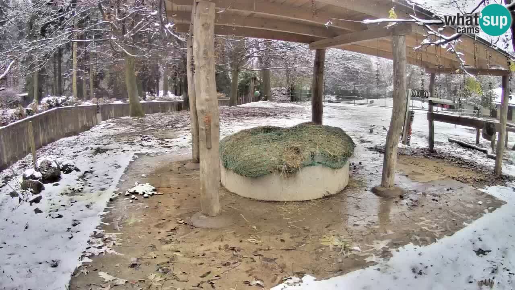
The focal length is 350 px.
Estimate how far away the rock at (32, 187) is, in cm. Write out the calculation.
Opposite edges: (22, 180), (44, 189)
True span ≈ 37.9 cm
Span in pixels = √((44 - 22)² + (189 - 180)²) = 24 px
Distance from the camera = focal length · true span / span in pixels = 350 · 37.9 / 24 = 552.7 cm
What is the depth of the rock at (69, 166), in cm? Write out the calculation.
Opposite edges: (60, 169), (79, 169)
True span ≈ 37.2 cm
Span in pixels = 79 - 60 = 19 px
Distance from the camera = focal length · true span / span in pixels = 350 · 37.2 / 19 = 685.3 cm
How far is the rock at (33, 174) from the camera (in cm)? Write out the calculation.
Opposite edges: (22, 174), (42, 174)
True span ≈ 32.2 cm
Span in pixels = 42 - 22 = 20 px
Distance from the camera = focal length · true span / span in pixels = 350 · 32.2 / 20 = 563.5 cm
